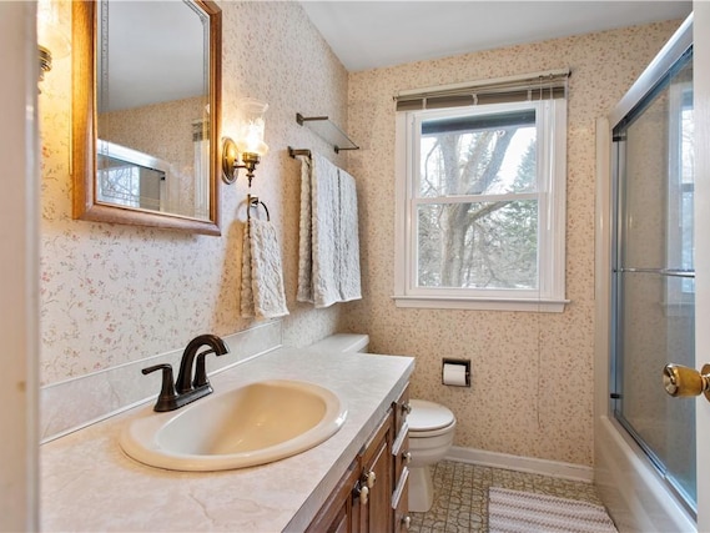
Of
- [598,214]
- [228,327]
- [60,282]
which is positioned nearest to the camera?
[60,282]

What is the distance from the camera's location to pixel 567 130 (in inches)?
76.0

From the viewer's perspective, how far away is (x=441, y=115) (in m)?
2.19

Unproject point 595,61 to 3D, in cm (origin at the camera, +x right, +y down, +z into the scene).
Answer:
(128, -109, 189)

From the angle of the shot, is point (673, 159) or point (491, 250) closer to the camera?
point (673, 159)

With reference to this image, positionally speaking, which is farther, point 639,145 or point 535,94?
point 535,94

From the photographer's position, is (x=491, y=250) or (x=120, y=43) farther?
(x=491, y=250)

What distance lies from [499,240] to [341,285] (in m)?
0.97

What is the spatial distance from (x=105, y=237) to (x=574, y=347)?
2.12 meters

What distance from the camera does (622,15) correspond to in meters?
1.76

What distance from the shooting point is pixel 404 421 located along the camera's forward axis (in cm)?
128

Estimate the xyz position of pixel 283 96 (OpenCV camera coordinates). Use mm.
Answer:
(-310, -746, 1616)

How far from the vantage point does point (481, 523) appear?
64.1 inches

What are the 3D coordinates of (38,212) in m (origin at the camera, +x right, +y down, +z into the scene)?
(-0.20, -0.03, 0.24)

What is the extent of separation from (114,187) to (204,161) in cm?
32

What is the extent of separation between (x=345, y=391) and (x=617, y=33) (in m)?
2.26

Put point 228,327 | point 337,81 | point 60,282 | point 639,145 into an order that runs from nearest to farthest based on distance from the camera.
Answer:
1. point 60,282
2. point 228,327
3. point 639,145
4. point 337,81

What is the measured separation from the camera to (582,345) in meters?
1.91

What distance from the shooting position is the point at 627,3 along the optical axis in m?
1.68

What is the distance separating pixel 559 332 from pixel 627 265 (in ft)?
1.61

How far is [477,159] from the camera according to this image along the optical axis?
2153 millimetres

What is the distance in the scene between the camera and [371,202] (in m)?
2.30

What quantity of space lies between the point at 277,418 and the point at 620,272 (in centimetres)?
171
